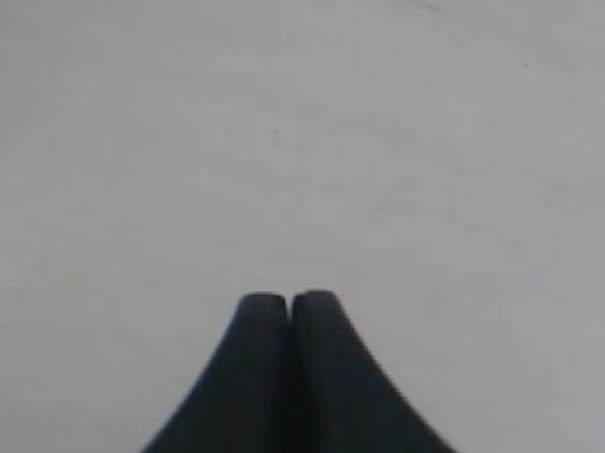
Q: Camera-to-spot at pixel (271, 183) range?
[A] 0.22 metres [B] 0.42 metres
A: B
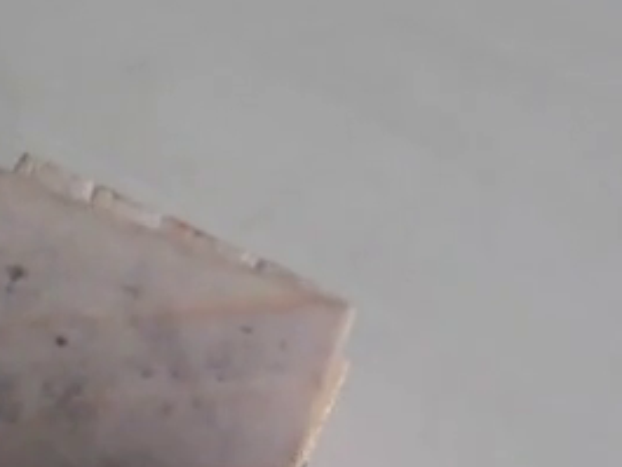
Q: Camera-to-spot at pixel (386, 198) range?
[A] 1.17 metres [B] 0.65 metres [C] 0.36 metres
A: C
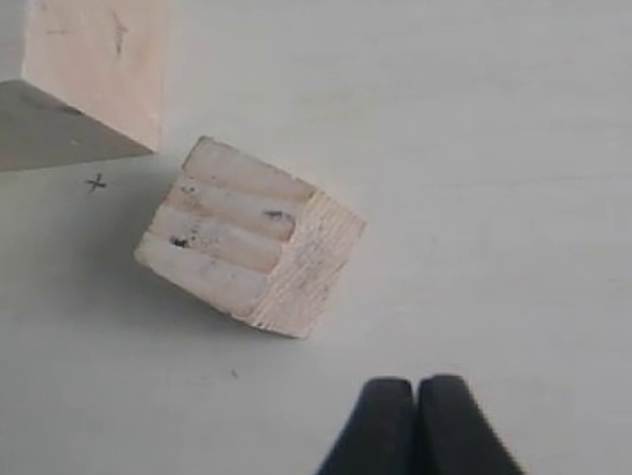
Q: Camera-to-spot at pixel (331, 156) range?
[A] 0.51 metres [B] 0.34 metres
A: B
